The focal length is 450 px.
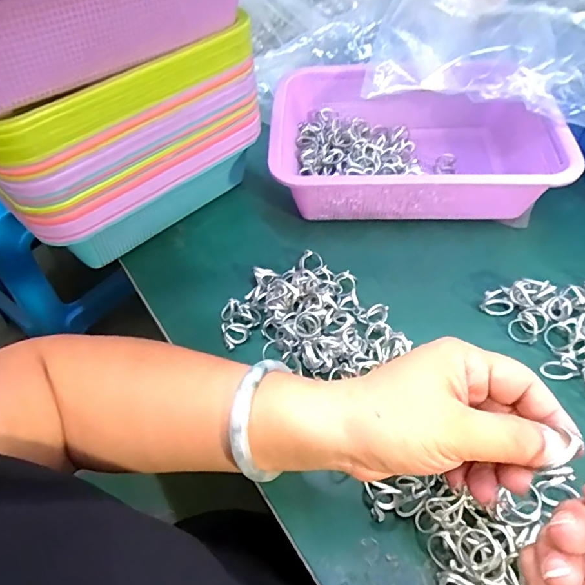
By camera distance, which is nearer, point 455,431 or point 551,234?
point 455,431

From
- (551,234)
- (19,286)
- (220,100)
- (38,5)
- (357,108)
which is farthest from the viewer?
(19,286)

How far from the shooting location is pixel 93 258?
17.64 inches

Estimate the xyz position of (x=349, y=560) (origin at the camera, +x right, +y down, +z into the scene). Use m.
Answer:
(0.038, 0.178, 0.292)

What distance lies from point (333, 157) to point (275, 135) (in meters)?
0.086

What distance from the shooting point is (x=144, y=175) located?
1.356 feet

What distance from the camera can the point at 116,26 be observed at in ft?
1.116

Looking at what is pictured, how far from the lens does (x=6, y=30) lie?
293mm

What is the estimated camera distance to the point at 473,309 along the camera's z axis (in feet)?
1.395

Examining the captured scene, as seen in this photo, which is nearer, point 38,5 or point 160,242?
point 38,5

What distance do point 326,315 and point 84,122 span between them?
25.0cm

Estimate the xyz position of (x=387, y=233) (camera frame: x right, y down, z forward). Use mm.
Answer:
(106, -66, 500)

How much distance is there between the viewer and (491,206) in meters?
0.469

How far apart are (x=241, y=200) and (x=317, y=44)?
227 millimetres

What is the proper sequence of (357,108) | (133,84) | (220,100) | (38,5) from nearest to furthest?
(38,5) → (133,84) → (220,100) → (357,108)

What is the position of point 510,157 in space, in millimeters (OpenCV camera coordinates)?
(255, -157, 530)

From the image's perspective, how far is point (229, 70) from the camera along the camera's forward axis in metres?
0.418

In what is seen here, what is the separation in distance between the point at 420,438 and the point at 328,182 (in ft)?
0.970

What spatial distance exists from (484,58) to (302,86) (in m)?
0.209

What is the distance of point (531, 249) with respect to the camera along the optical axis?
469mm

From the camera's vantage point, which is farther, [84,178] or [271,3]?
[271,3]

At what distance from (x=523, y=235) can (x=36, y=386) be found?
47.1 centimetres

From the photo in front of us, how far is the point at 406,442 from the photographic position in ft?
0.646
